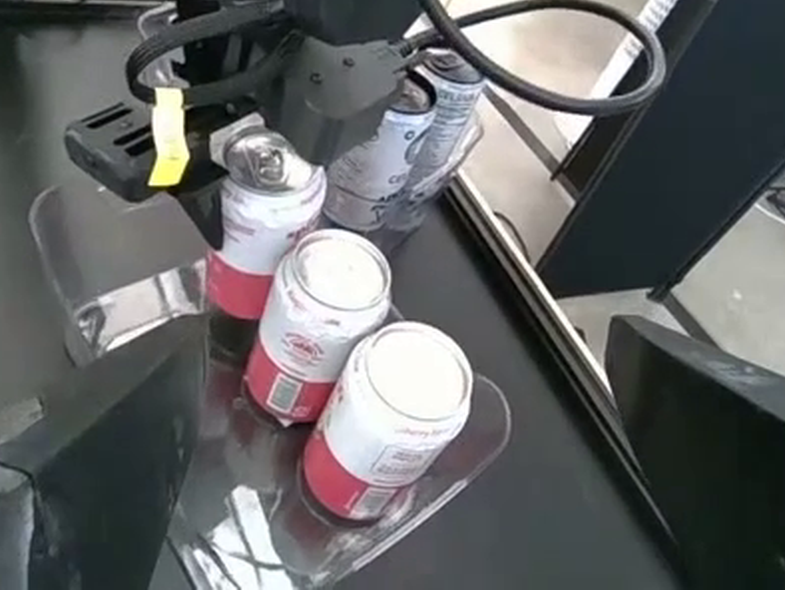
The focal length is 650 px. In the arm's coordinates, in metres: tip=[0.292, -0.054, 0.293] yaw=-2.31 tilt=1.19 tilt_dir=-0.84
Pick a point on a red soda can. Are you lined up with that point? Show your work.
Red soda can: at (271, 188)
Going straight down, the gripper lands: below the picture
Offset right in the picture ~ -0.017 m
Offset up in the picture ~ 0.206 m
Picture right, in the arm's axes = (cos(yaw), sin(yaw)) = (cos(-2.31), sin(-2.31)) = (-0.674, -0.739)
Picture up, in the arm's axes = (-sin(yaw), cos(yaw)) = (0.739, -0.674)
Move = offset right * picture right + offset up * picture up = -0.017 * (-0.674, -0.739) + 0.206 * (0.739, -0.674) = (0.164, -0.126) m
Target = tip + move = (0.292, -0.054) + (0.164, -0.126) = (0.456, -0.180) m
Length of the move = sqrt(0.164**2 + (-0.126)**2) = 0.207 m
Lined up (within 0.02 m)? 0.207 >= 0.02, so no
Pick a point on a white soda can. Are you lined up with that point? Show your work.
White soda can: at (397, 413)
Going straight down, the gripper lands: below the picture
Offset right in the picture ~ 0.056 m
Offset up in the picture ~ 0.094 m
Picture right, in the arm's axes = (cos(yaw), sin(yaw)) = (cos(-2.31), sin(-2.31)) = (-0.674, -0.739)
Picture up, in the arm's axes = (-sin(yaw), cos(yaw)) = (0.739, -0.674)
Move = offset right * picture right + offset up * picture up = 0.056 * (-0.674, -0.739) + 0.094 * (0.739, -0.674) = (0.032, -0.105) m
Target = tip + move = (0.292, -0.054) + (0.032, -0.105) = (0.324, -0.159) m
Length of the move = sqrt(0.032**2 + (-0.105)**2) = 0.110 m
Lined up (within 0.02 m)? 0.110 >= 0.02, so no
